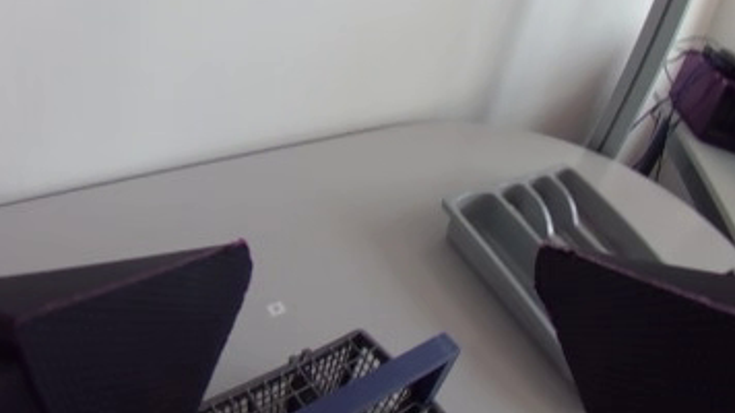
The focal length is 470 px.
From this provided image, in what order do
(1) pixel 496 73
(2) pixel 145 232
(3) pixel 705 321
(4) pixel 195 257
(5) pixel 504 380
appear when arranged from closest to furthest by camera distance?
(3) pixel 705 321 → (4) pixel 195 257 → (5) pixel 504 380 → (2) pixel 145 232 → (1) pixel 496 73

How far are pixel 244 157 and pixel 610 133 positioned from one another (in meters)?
0.745

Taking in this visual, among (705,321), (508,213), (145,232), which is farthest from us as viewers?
(508,213)

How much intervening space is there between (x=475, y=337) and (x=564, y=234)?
0.257m

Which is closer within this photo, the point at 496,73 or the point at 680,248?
the point at 680,248

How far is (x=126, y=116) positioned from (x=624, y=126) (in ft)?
3.033

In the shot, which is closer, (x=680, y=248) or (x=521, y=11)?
(x=680, y=248)

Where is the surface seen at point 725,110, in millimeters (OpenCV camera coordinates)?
(1006, -233, 1016)

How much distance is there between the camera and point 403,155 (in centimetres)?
77.7

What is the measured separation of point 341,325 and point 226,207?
0.226 m

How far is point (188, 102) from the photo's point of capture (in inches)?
23.58

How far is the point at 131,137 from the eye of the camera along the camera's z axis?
58.1 cm

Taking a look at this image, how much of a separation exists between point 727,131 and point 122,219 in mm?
1465

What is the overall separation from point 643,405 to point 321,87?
0.696m

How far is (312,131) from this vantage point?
76.4 centimetres

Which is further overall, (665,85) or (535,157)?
(665,85)

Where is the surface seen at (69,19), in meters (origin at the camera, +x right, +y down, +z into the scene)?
(-0.347, -0.198, 0.426)

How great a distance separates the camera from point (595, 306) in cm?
8.0

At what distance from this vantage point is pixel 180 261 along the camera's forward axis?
0.080 metres

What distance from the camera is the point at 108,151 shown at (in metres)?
0.573

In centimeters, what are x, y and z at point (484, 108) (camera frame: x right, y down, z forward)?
(25.7, -21.3, 99.0)

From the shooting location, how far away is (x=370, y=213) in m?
0.655

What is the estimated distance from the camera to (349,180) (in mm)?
701
